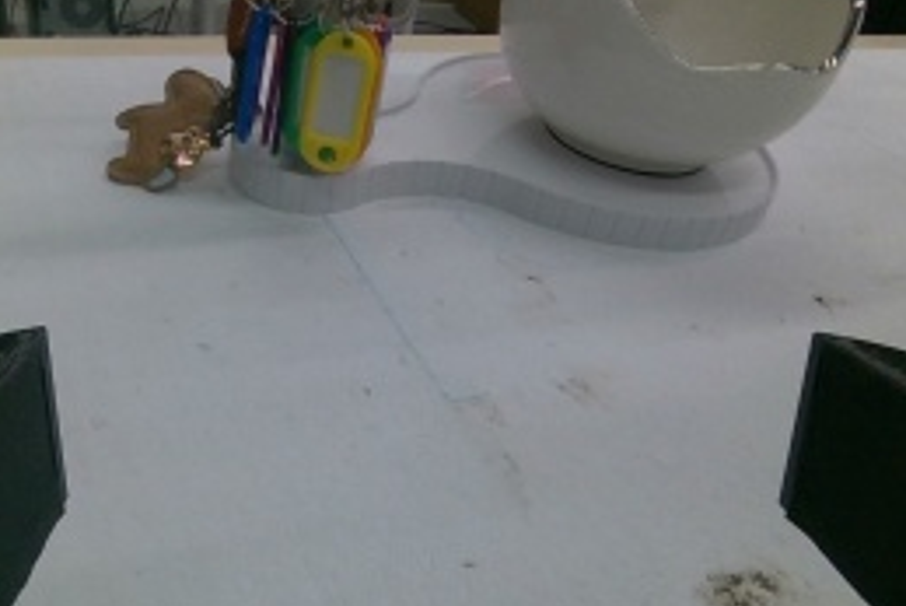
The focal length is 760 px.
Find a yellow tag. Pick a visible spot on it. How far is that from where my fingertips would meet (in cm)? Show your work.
Where the fingertips would meet: at (411, 369), depth ≈ 11.4 cm
Yellow tag: at (344, 64), depth ≈ 25.7 cm
Ahead = object depth − fingertip depth = 25.7 − 11.4 = 14.3 cm
Right of the fingertips ≈ -1.0 cm
Down from the fingertips ≈ -9.3 cm
Total distance = √(ahead² + right² + down²) = √(14.3² + (-1.0)² + (-9.3)²) = 17.1 cm
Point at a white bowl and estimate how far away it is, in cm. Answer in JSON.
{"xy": [683, 19], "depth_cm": 35.7}
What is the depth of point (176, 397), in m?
0.207
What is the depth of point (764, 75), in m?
0.266
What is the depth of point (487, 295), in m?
0.261
